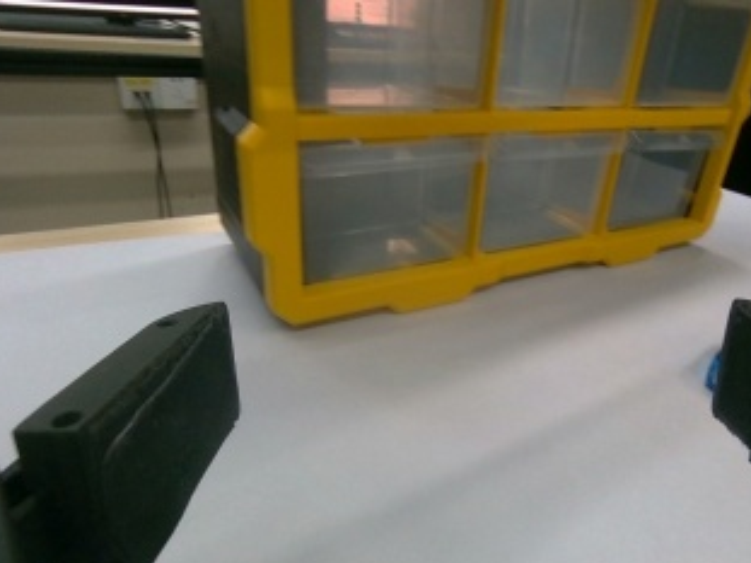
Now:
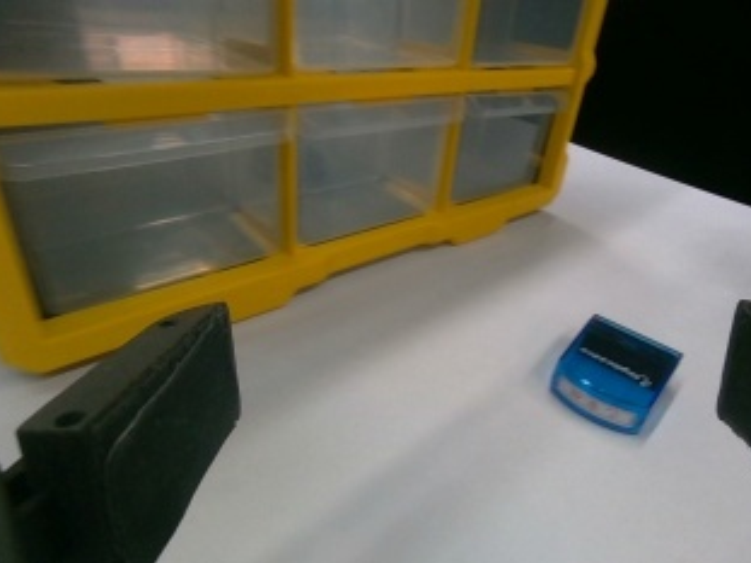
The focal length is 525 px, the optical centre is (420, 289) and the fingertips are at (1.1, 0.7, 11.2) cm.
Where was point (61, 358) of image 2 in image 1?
[307, 316]
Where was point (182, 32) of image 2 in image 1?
[406, 84]
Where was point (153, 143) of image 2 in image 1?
[393, 156]
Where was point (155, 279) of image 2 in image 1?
[370, 266]
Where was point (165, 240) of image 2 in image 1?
[378, 240]
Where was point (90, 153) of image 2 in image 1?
[355, 161]
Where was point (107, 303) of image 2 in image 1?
[341, 279]
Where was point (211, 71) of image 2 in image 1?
[433, 106]
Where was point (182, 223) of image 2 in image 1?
[388, 230]
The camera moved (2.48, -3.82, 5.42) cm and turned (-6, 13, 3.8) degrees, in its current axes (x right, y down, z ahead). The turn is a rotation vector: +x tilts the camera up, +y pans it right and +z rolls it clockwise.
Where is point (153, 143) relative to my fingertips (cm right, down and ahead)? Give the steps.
Same point in image 1: (393, 156)
Lens distortion: small
With the camera's turn undone = (393, 156) rotated by (6, -13, -3.8) degrees = (255, 95)
Disparity in x = 255 - 153 = 102 px
Pixels from centre = 255 - 420 = -165 px
Depth = (focal length * move right - pixels from centre * move ahead) / disparity = (525 * 2.48 - (-165) * 5.42) / 102 = (1302 - (-894.3)) / 102 = 2196.3 / 102 = 21.5 cm
Right of the camera = (x - centre x) * depth / focal length = (153 - 420) * 21.5 / 525 = -10.9 cm
Down from the camera = (y - centre y) * depth / focal length = (143 - 289) * 21.5 / 525 = -6.0 cm
From the fingertips = (right, down, depth) - fingertips = (-10.9, -6.0, 21.5) - (1.1, 0.7, 11.2) = (-12.0, -6.7, 10.3) cm
Between the fingers? no
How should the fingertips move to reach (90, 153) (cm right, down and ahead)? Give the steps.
Same point in image 1: (355, 161)
Lens distortion: small
With the camera's turn undone = (355, 161) rotated by (6, -13, -3.8) degrees = (213, 100)
Disparity in x = 213 - 90 = 123 px
Pixels from centre = 213 - 420 = -207 px
Depth = (focal length * move right - pixels from centre * move ahead) / disparity = (525 * 2.48 - (-207) * 5.42) / 123 = (1302 - (-1121.94)) / 123 = 2423.94 / 123 = 19.7 cm
Right of the camera ≈ -12.5 cm
Down from the camera ≈ -5.2 cm
From the fingertips = (right, down, depth) - fingertips = (-12.5, -5.2, 19.7) - (1.1, 0.7, 11.2) = (-13.6, -5.9, 8.5) cm
Between the fingers? no
